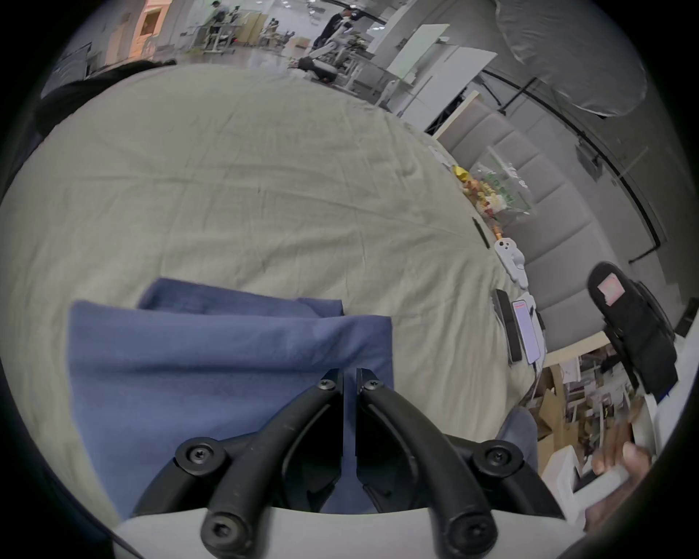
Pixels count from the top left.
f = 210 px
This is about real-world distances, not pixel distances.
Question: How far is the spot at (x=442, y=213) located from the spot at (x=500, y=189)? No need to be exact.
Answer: 29 centimeters

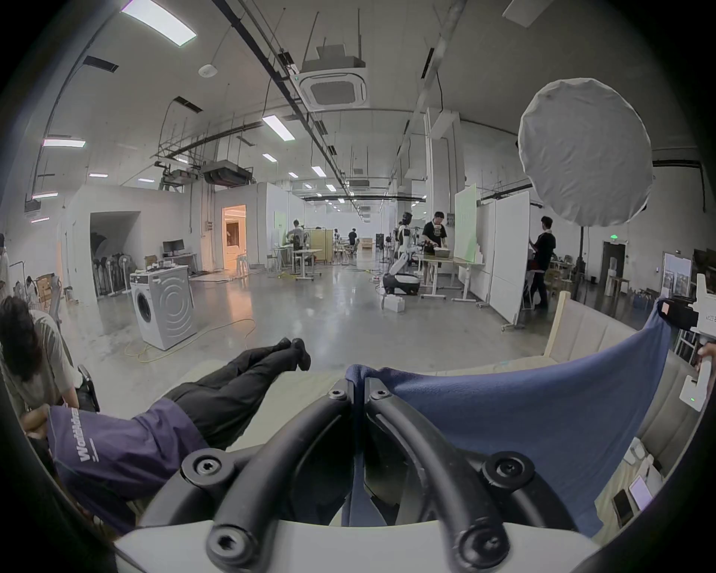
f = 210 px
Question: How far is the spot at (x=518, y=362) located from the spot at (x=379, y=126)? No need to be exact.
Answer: 703 centimeters

